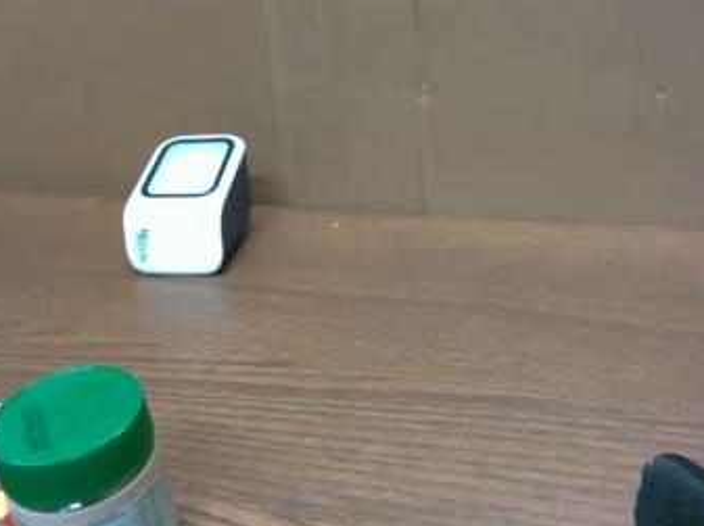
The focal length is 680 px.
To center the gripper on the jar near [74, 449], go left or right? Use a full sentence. With respect to the fingers, the jar near [74, 449] is located on the left.
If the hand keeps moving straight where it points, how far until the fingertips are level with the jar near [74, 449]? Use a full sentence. Counting only the direction the gripper points, the jar near [74, 449] is ahead of the jaw tips by 13.3cm.
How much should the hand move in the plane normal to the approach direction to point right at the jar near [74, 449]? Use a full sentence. To center the jar near [74, 449] on the tool axis, the gripper moves 9.5cm to the left and 11.4cm down.
